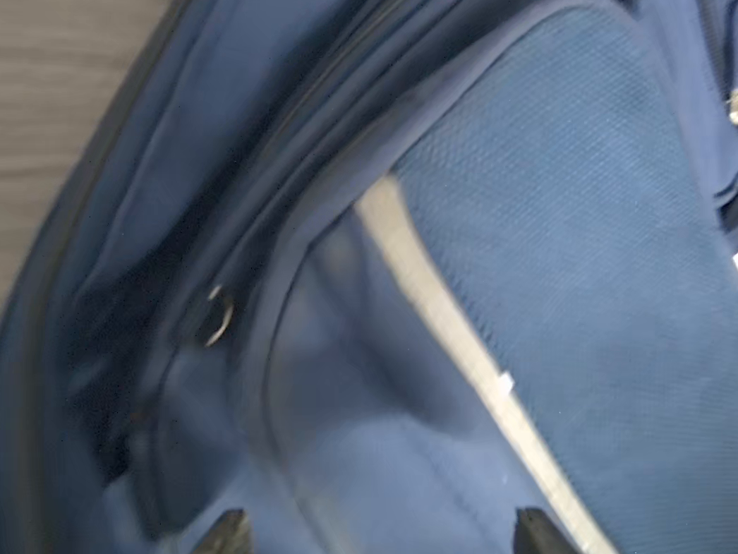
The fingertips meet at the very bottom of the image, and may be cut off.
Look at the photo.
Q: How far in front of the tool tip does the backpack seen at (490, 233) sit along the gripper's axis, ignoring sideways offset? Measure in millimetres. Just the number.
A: 45
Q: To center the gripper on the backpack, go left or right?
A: right
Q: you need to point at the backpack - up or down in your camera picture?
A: up
